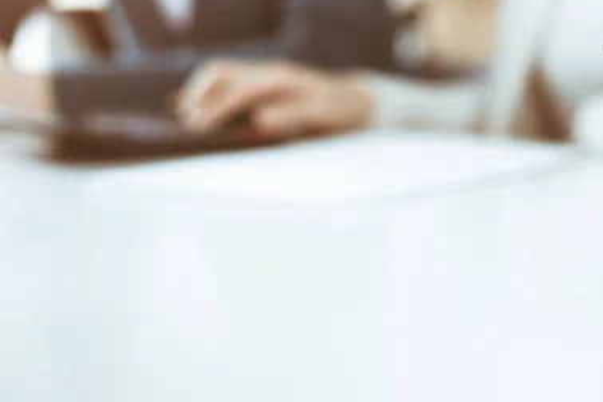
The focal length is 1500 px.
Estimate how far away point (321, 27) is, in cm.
138.7
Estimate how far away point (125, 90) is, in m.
1.296
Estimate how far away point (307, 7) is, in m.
1.398
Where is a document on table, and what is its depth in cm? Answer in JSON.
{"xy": [342, 166], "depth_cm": 102.2}
